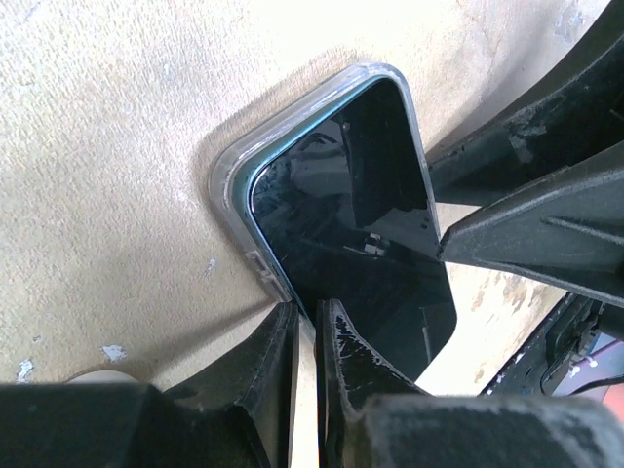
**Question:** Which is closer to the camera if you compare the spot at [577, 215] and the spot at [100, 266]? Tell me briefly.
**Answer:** The spot at [100, 266].

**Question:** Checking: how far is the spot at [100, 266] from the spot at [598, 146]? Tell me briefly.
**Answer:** approx 19.7 cm

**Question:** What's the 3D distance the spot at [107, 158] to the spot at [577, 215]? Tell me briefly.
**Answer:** roughly 14.7 cm

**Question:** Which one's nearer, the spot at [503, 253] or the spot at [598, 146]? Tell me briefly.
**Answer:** The spot at [503, 253] is nearer.

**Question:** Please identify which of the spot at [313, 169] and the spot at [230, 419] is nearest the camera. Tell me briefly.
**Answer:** That's the spot at [230, 419].

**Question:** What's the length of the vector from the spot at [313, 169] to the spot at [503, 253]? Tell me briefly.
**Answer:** Close to 7.5 cm.

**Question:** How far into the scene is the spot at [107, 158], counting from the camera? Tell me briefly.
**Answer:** Approximately 10.7 cm.

